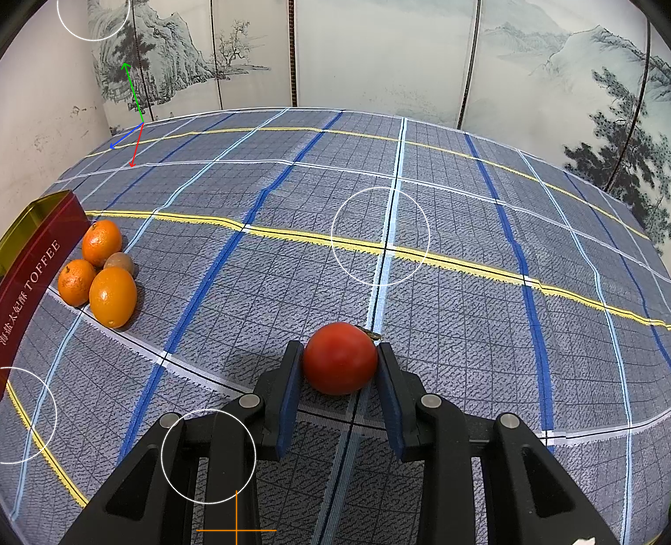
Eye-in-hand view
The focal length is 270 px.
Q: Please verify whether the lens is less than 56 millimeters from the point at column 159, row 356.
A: no
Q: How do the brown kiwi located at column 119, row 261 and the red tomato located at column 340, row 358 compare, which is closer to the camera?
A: red tomato
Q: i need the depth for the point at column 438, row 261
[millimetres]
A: 170
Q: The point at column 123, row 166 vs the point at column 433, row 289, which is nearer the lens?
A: point at column 433, row 289
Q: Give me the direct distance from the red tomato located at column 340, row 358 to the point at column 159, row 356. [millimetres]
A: 103
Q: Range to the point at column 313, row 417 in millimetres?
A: 106
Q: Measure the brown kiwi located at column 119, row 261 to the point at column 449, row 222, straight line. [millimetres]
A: 248
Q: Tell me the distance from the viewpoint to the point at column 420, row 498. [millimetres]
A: 79
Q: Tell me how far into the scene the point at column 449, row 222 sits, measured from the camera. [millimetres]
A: 198
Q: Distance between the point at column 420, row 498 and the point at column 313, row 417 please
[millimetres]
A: 61
